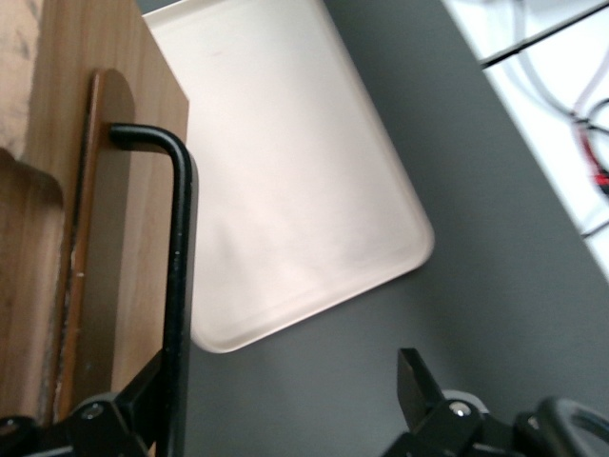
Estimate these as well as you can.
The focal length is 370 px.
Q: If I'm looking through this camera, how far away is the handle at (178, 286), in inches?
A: Approximately 4.9 inches.
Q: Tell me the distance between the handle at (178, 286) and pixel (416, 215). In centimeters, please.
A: Approximately 33.3 centimeters.
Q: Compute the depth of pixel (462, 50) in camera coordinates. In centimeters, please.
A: Approximately 43.6 centimeters.
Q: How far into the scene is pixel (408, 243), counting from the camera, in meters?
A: Approximately 0.408 meters.
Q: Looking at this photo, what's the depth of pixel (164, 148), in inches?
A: Approximately 5.3 inches.
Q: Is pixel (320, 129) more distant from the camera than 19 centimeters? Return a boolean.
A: True
